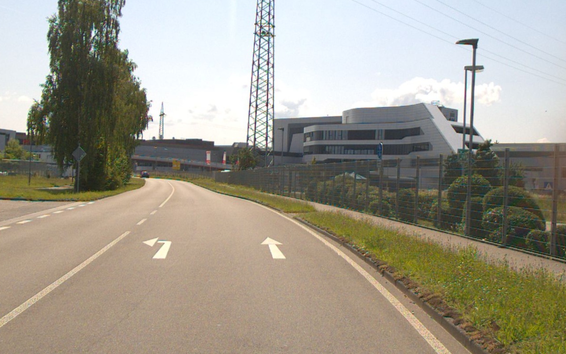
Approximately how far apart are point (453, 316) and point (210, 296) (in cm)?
317

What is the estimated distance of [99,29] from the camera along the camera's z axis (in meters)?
55.4

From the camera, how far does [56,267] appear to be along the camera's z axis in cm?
1254

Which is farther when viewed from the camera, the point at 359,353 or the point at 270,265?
the point at 270,265

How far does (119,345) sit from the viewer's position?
6.88m

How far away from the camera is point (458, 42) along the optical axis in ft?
67.4

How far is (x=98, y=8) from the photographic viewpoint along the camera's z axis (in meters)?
56.8

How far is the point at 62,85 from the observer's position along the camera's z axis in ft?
184

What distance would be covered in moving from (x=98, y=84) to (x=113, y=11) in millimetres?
5252

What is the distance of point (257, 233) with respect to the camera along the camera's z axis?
20.3 metres

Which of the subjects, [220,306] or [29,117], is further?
[29,117]

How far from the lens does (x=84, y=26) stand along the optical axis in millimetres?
55719

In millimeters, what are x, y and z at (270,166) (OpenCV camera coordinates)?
(-996, -835, 63898)

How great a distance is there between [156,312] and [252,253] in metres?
6.69

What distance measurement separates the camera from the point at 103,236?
18983mm

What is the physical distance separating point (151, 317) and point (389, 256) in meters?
5.96

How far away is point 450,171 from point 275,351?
15430mm

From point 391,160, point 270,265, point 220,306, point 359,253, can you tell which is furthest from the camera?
point 391,160

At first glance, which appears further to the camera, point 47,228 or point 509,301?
point 47,228

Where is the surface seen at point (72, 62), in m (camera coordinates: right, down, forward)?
(-15.46, -8.00, 56.22)

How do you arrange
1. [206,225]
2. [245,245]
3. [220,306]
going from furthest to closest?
[206,225], [245,245], [220,306]

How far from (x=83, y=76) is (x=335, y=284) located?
4767 cm

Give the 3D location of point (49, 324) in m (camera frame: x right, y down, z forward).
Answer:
(-2.38, 1.44, 7.84)
